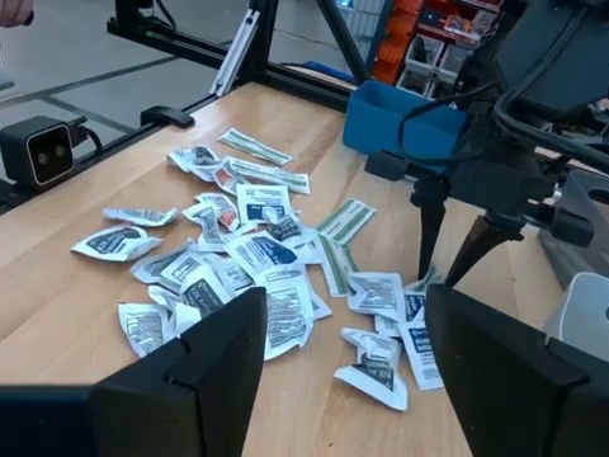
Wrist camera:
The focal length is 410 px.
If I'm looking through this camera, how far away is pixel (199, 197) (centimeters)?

about 39cm

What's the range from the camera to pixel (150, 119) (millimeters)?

about 507mm

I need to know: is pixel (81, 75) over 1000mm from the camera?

yes

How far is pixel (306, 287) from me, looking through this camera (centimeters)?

about 32cm

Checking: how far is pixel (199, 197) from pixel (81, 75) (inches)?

about 106in

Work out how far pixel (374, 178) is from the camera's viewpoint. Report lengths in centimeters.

about 52cm

